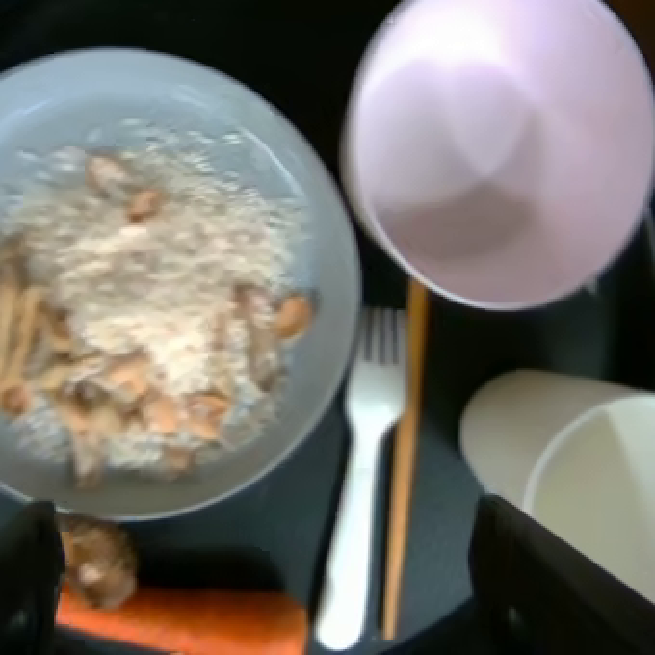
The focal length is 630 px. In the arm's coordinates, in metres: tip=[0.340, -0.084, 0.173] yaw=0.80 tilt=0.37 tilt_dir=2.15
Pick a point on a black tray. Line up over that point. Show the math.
Black tray: at (276, 20)
Where the gripper would land: (234, 349)
Offset right in the picture ≈ 0.018 m
Offset up in the picture ≈ 0.137 m
Picture right, in the arm's axes = (cos(yaw), sin(yaw)) = (cos(0.80), sin(0.80)) = (0.697, 0.717)
Picture up, in the arm's axes = (-sin(yaw), cos(yaw)) = (-0.717, 0.697)
Move = offset right × picture right + offset up × picture up = 0.018 × (0.697, 0.717) + 0.137 × (-0.717, 0.697) = (-0.086, 0.108) m
Goal = tip + move = (0.340, -0.084) + (-0.086, 0.108) = (0.254, 0.024) m
Length of the move = √((-0.086)² + 0.108²) = 0.138 m
Lined up to begin with (within 0.02 m)? 0.138 ≥ 0.02, so no
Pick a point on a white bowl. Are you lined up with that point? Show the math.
White bowl: at (503, 133)
Where the gripper would land: (234, 349)
Offset right in the picture ≈ 0.116 m
Offset up in the picture ≈ 0.093 m
Picture right, in the arm's axes = (cos(yaw), sin(yaw)) = (cos(0.80), sin(0.80)) = (0.697, 0.717)
Picture up, in the arm's axes = (-sin(yaw), cos(yaw)) = (-0.717, 0.697)
Move = offset right × picture right + offset up × picture up = 0.116 × (0.697, 0.717) + 0.093 × (-0.717, 0.697) = (0.014, 0.148) m
Goal = tip + move = (0.340, -0.084) + (0.014, 0.148) = (0.354, 0.064) m
Length of the move = √(0.014² + 0.148²) = 0.149 m
Lined up (within 0.02 m)? 0.149 ≥ 0.02, so no
